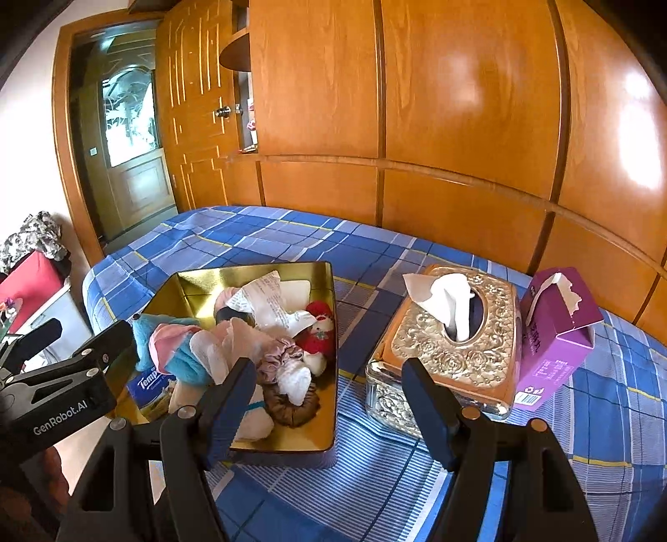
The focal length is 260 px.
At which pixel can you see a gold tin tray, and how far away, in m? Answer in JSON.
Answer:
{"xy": [196, 284], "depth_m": 0.398}

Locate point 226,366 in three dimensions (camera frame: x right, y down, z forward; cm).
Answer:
(-9.4, 7.1, 21.9)

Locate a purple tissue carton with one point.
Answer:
[555,342]

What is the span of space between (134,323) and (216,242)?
1.235ft

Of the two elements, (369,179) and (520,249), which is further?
(369,179)

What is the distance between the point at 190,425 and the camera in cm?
6.5

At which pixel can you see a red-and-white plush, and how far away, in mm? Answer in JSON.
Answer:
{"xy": [319, 325], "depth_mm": 292}

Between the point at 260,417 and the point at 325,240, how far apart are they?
405 millimetres

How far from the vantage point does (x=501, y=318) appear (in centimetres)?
18.7

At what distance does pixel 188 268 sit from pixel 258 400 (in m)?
0.395

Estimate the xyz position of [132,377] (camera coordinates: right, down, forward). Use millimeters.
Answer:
(-259, 116, 251)

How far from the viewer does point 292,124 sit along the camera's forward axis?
1.833 ft

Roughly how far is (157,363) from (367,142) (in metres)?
0.557

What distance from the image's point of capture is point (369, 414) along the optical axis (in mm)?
222

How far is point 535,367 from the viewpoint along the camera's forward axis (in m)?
0.174

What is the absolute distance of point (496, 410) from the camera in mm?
132

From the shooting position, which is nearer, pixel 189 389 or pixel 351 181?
pixel 189 389

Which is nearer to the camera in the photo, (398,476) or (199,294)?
(398,476)

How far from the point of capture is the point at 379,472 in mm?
184

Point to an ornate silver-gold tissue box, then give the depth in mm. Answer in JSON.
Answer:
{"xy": [455, 346], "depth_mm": 173}

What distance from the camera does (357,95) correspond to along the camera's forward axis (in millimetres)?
435
